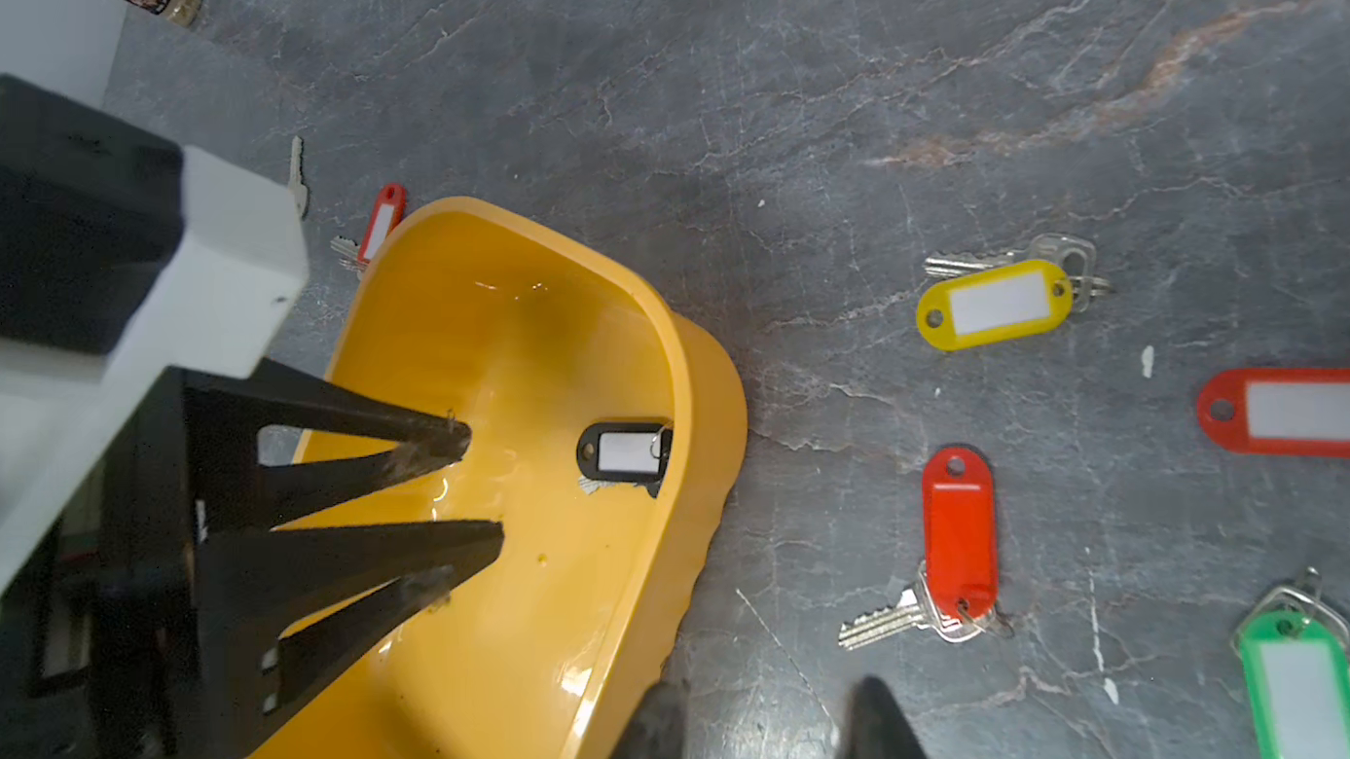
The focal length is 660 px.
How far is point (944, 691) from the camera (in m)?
0.207
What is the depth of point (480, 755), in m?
0.278
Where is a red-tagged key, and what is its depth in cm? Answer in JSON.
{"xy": [956, 483], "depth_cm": 21.2}
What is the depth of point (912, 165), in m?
0.237
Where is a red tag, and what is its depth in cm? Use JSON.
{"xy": [1267, 410], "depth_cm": 18.1}
